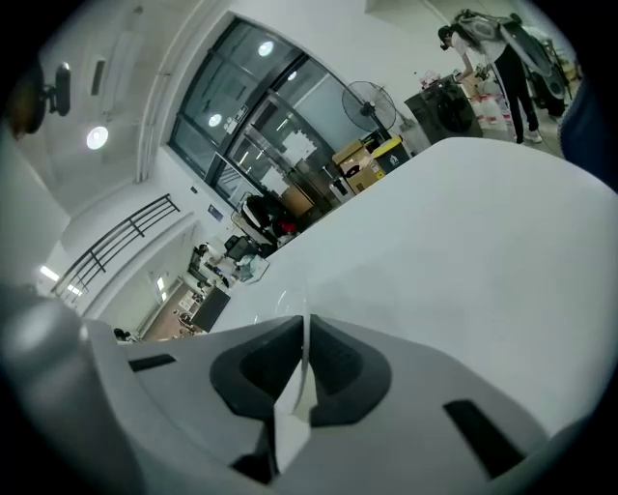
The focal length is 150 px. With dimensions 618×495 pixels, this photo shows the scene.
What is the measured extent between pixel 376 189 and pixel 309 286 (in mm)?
285

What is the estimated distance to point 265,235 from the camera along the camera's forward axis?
373.0cm

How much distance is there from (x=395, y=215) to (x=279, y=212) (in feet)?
9.394

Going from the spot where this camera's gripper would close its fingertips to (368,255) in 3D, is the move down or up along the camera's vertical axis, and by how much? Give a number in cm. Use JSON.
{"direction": "up", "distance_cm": 3.8}

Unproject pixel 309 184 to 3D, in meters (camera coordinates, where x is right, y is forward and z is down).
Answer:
(0.017, 2.816, -1.235)

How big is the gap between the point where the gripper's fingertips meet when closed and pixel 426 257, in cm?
13.6

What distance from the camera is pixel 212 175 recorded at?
2982 mm

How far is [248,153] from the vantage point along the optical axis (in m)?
2.621

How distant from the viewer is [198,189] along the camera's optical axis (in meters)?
2.990

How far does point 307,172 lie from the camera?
2682 millimetres

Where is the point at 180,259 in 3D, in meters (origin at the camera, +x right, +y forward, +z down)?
(-4.781, 4.382, 0.530)

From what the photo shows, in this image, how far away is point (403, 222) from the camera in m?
0.189

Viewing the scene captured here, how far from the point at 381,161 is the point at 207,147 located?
3785 millimetres

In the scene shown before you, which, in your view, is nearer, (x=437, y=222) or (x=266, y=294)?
(x=437, y=222)

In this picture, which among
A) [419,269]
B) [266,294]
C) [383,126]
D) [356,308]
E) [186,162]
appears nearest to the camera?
[419,269]

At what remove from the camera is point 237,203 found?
3454mm

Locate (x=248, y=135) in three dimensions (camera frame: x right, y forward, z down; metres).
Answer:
(-1.199, 2.394, -2.190)

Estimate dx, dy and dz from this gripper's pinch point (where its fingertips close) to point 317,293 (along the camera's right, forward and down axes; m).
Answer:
(0.020, 0.115, 0.022)

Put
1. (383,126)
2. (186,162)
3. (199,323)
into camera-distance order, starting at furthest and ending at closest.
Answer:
(186,162), (383,126), (199,323)

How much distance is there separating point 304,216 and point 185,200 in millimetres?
3396

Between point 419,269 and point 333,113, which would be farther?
point 333,113

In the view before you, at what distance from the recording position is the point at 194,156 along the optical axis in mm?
2899

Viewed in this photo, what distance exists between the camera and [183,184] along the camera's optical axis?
296.8 centimetres

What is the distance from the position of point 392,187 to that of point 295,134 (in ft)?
9.091

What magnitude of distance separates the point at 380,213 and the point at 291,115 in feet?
9.578

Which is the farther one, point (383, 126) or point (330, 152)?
point (330, 152)

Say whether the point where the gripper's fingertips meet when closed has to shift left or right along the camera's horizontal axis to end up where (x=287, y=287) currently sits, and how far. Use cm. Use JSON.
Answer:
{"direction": "left", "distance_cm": 4.0}
